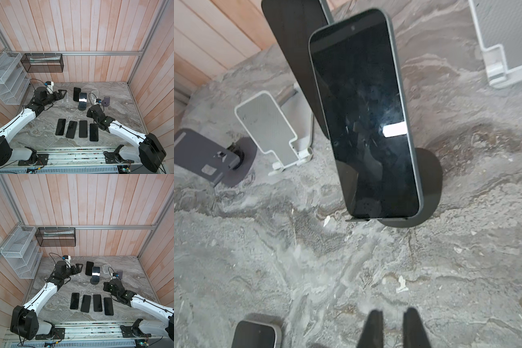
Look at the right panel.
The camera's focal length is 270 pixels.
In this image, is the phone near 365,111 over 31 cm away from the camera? no
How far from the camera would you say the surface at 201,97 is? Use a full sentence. The estimated depth of the surface at 201,97 from the camera is 70.1 cm.
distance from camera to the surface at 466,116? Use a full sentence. The estimated depth of the surface at 466,116 from the camera is 26.6 cm.
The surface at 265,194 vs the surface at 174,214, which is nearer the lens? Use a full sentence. In this photo, of the surface at 265,194 and the surface at 174,214, the one closer to the camera is the surface at 265,194.
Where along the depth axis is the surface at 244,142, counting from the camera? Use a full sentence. As far as I can tell, the surface at 244,142 is 50.6 cm from the camera.
